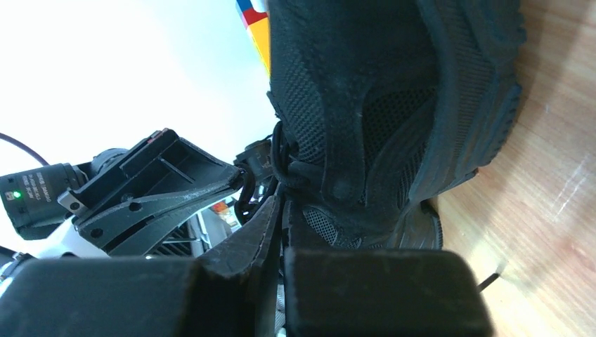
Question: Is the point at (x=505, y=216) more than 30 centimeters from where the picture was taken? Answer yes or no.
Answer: no

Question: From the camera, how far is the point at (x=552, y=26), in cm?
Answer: 7.9 centimeters

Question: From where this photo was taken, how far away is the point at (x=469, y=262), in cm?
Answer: 19.3 centimeters

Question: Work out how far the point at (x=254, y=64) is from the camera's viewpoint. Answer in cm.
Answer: 80.5 centimeters

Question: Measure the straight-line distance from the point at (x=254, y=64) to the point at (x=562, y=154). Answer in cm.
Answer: 78.5 centimeters

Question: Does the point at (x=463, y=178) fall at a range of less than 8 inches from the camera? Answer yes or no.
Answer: yes

